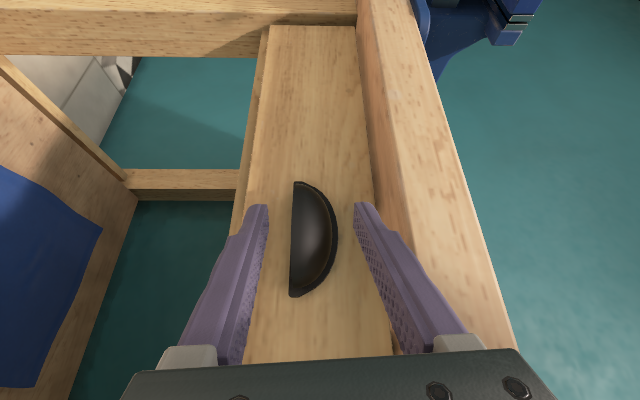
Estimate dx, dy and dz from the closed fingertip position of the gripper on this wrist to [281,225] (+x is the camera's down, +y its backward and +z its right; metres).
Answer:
(0.013, -0.071, -0.028)

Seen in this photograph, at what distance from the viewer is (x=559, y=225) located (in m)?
0.87

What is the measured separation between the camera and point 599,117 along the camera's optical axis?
3.643 feet

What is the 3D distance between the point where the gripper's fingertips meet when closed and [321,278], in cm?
7.1

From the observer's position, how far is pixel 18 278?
1.602 ft

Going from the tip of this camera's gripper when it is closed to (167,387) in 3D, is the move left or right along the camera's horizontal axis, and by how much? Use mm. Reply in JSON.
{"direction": "left", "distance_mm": 24}

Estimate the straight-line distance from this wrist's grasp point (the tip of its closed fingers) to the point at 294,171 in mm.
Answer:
107

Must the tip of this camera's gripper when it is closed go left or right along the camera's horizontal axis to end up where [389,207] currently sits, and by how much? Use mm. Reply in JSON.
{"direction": "right", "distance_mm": 61}

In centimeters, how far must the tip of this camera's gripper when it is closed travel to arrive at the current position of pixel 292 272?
5.7

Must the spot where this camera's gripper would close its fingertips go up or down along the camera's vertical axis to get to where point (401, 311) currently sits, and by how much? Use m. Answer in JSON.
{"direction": "down", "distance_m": 0.026}

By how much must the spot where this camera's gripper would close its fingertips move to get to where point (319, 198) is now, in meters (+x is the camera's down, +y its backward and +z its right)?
(-0.011, -0.068, 0.005)

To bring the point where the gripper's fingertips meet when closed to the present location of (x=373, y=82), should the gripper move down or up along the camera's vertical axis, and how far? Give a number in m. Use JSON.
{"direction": "up", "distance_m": 0.129}

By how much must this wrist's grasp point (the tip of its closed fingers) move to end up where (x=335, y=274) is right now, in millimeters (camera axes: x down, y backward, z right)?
(50, -52, 18)

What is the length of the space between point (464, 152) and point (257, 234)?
1.06m

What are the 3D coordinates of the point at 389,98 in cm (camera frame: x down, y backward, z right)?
(-8.7, -23.8, 6.0)

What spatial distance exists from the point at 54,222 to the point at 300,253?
0.63m

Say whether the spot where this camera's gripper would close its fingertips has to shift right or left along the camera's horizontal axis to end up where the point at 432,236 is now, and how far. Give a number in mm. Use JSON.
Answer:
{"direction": "right", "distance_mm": 77}

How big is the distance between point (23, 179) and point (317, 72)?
22.07 inches

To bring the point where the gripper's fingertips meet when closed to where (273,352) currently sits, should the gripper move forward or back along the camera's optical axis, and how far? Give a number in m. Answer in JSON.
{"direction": "forward", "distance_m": 0.025}

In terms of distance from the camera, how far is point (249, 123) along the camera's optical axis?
1.032ft
